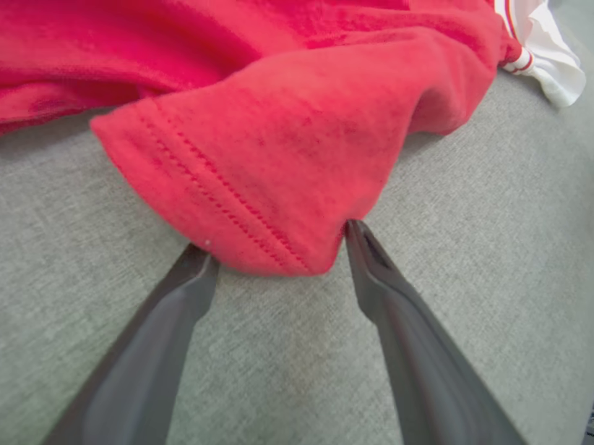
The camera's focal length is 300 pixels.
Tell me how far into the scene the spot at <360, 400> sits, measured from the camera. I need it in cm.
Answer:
about 10.5 cm
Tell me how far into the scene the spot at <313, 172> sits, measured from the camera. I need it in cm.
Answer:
about 9.1 cm
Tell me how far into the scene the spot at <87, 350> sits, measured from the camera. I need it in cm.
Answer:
about 7.9 cm
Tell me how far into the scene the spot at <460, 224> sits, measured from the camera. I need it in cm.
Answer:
about 15.2 cm
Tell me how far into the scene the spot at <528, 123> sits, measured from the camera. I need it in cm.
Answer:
about 21.8 cm
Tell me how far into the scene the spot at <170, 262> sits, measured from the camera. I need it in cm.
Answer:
about 9.5 cm
